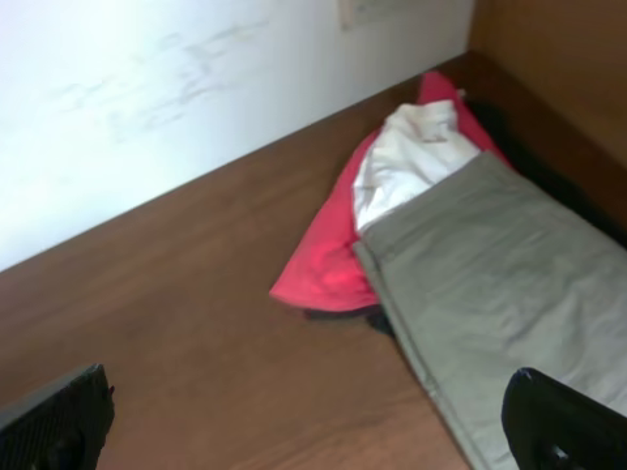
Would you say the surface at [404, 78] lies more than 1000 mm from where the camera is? no
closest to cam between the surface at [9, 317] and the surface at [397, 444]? the surface at [397, 444]
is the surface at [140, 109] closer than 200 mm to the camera no
